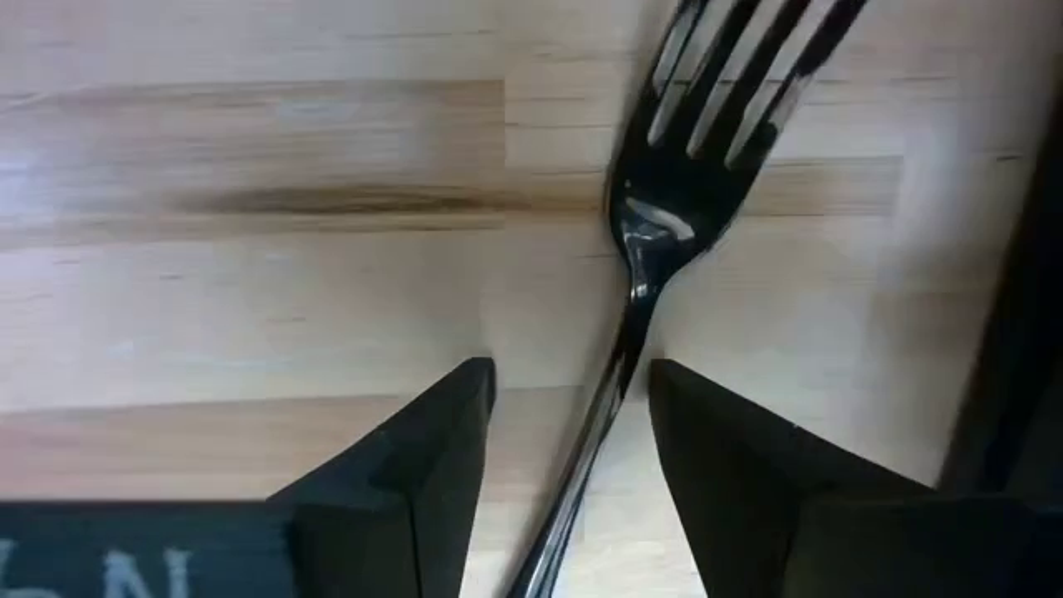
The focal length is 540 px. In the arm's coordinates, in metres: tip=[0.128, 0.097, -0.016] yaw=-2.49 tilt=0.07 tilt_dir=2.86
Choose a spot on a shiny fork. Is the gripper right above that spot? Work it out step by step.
Shiny fork: pixel (640, 284)
Spot straight below the gripper: (577, 383)
Error right in the picture: about 0.010 m
Error up in the picture: about 0.024 m
Picture right, in the arm's axes = (cos(yaw), sin(yaw)) = (cos(-2.49), sin(-2.49)) = (-0.795, -0.606)
Picture up, in the arm's axes = (-sin(yaw), cos(yaw)) = (0.606, -0.795)
Move = error right * picture right + error up * picture up = 0.010 * (-0.795, -0.606) + 0.024 * (0.606, -0.795) = (0.007, -0.025) m
Goal = tip + move = (0.128, 0.097) + (0.007, -0.025) = (0.135, 0.072) m
Length of the move = sqrt(0.007^2 + (-0.025)^2) = 0.026 m
Lined up (within 0.02 m)? 0.026 >= 0.02, so no
